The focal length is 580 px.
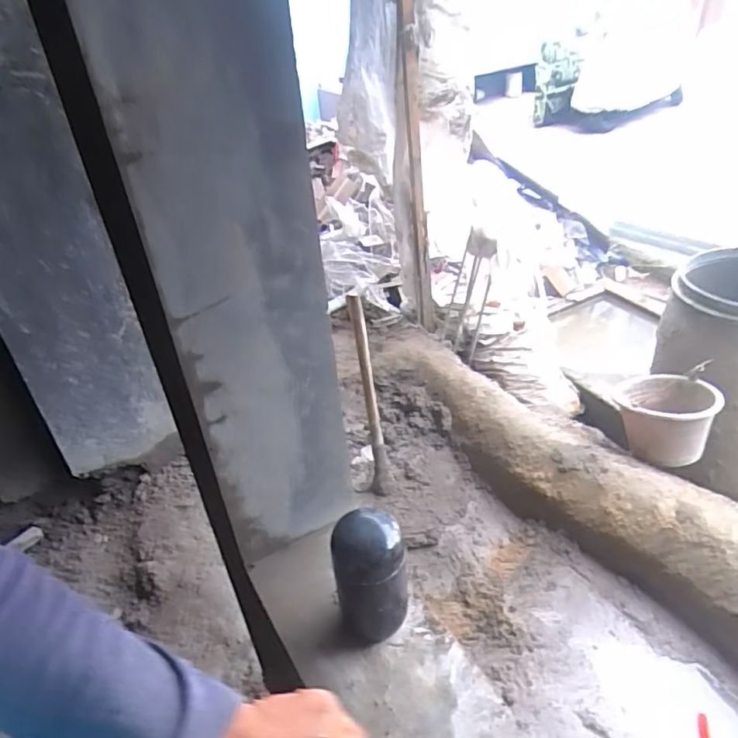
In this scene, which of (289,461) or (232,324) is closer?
(232,324)

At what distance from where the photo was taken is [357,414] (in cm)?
203.0

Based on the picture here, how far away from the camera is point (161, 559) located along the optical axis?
1520 mm

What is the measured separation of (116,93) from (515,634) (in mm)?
1475

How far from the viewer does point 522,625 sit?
1478mm

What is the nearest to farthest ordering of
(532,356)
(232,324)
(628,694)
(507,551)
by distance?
(232,324), (628,694), (507,551), (532,356)

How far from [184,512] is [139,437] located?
26.0 cm

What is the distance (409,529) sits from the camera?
5.616 ft

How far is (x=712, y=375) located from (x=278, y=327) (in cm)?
161.1

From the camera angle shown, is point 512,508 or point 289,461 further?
point 512,508

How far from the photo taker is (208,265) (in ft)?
1.471

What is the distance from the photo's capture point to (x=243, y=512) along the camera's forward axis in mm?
587

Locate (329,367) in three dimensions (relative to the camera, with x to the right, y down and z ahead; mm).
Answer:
(-37, -1, 553)

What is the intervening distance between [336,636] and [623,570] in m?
1.241

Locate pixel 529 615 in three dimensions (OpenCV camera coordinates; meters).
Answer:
(0.414, 0.634, 1.495)

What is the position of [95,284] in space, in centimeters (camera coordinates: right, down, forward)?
(-67.4, -20.9, 143.2)

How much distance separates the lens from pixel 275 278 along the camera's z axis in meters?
0.487

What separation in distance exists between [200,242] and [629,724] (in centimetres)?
142.2

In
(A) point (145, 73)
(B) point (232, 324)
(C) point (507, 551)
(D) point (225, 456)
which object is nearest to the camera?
(A) point (145, 73)

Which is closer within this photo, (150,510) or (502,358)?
(150,510)

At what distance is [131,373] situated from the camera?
158.7 centimetres

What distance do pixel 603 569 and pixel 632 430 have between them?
0.399 m

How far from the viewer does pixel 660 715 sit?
4.268ft
